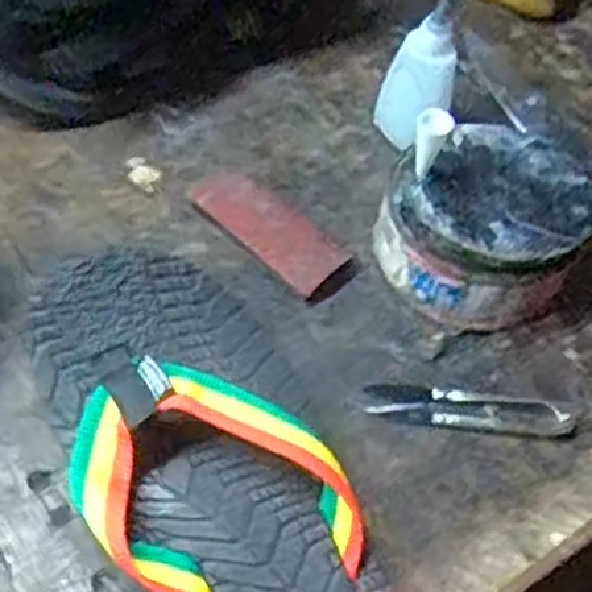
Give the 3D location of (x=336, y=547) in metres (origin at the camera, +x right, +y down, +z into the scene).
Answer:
(0.017, 0.106, 0.400)

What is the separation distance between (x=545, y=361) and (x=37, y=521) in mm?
271

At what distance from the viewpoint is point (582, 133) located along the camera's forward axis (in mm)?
609

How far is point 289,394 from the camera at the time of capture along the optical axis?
46.2 cm

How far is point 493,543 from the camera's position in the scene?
0.44m

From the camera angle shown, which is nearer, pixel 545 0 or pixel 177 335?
pixel 177 335

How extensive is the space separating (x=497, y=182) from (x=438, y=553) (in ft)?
0.62

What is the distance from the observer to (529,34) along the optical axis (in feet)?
2.18

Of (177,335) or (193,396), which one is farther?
(177,335)

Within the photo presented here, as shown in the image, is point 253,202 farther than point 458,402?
Yes

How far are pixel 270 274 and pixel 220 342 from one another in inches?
2.73

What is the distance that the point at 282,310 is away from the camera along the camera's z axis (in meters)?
0.51

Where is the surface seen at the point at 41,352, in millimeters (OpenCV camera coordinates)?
(-117, 26, 436)

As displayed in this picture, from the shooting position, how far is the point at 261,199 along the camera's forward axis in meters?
0.54

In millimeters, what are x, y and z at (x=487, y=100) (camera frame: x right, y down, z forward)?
(121, -123, 621)

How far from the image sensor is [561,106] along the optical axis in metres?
0.63

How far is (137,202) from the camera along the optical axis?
54.3 cm

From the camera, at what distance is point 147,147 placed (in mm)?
570

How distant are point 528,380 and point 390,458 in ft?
0.32

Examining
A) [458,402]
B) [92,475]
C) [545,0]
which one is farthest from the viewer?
[545,0]

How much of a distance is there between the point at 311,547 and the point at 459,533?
80mm

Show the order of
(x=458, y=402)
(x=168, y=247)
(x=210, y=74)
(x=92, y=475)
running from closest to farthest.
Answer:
(x=92, y=475) → (x=458, y=402) → (x=168, y=247) → (x=210, y=74)

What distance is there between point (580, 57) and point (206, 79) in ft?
0.83
